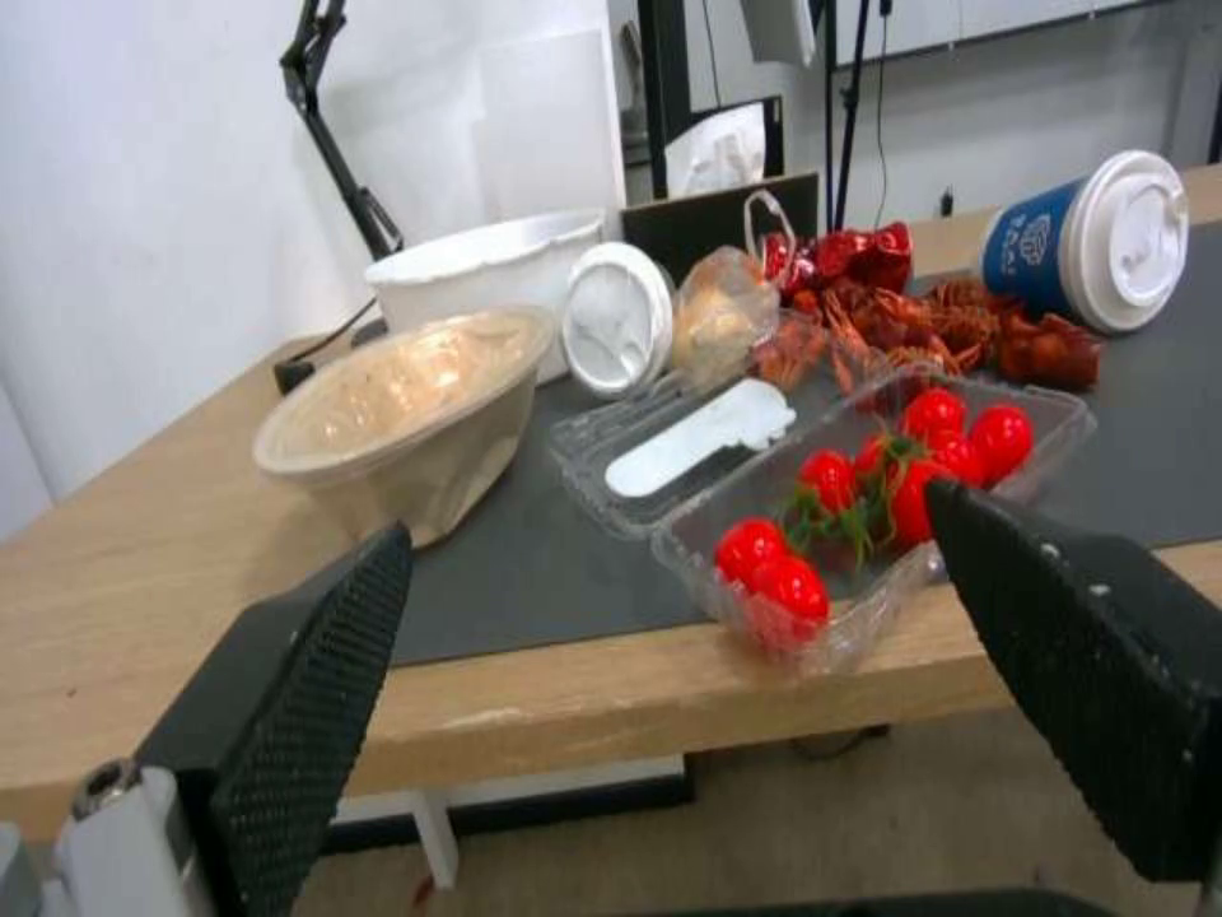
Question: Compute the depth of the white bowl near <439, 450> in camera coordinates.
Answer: Approx. 29.8 centimeters

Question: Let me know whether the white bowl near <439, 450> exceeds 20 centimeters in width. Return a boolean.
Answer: False

